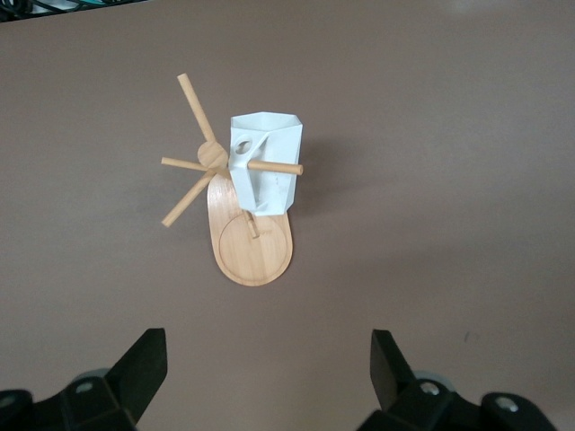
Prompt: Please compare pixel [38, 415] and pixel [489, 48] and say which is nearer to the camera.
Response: Pixel [38, 415].

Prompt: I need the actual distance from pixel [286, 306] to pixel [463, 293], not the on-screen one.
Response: Around 323 millimetres.

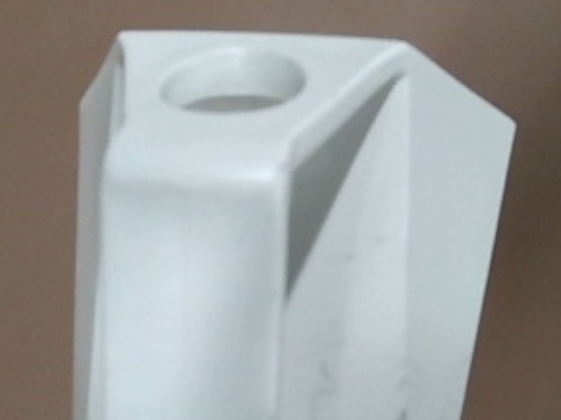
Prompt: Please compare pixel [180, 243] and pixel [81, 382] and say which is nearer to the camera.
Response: Pixel [180, 243].

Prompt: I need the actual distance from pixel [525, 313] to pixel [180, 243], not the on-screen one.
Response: Around 505 millimetres.

